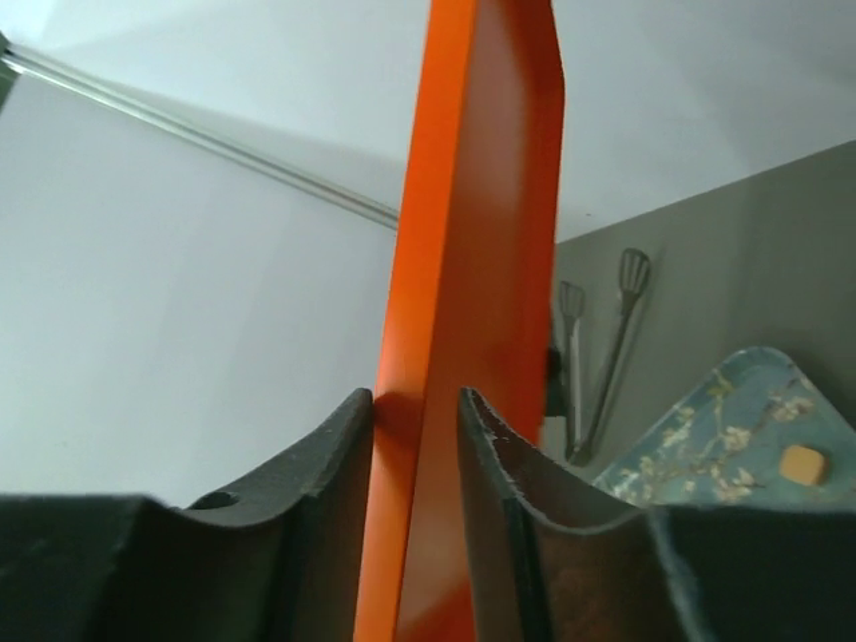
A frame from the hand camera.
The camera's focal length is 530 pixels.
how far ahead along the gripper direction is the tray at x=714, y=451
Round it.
13 centimeters in the pointing direction.
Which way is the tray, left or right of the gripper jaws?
right
